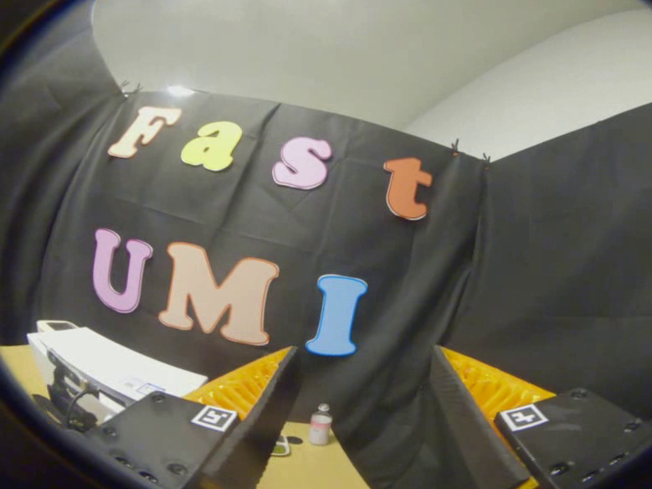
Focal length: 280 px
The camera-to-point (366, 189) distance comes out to 967 millimeters.
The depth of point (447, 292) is 907 millimeters.
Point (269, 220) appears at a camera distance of 895 millimeters.
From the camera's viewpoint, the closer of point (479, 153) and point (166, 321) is point (166, 321).
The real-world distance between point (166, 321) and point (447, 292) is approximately 1000 millimeters.
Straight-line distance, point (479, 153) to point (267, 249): 1126 millimeters.
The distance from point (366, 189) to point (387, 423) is 1061 millimeters.
